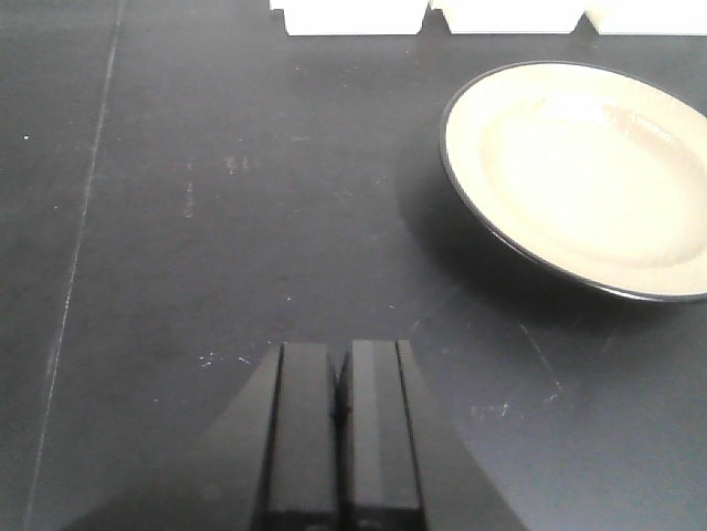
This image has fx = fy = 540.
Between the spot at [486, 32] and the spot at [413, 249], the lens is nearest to the spot at [413, 249].
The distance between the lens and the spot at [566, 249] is 33.5 cm.
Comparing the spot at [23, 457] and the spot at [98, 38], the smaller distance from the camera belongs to the spot at [23, 457].
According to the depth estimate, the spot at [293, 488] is 7.6 cm from the camera.
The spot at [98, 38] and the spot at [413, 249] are 36.6 cm apart.
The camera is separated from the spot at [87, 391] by 30.9 cm.
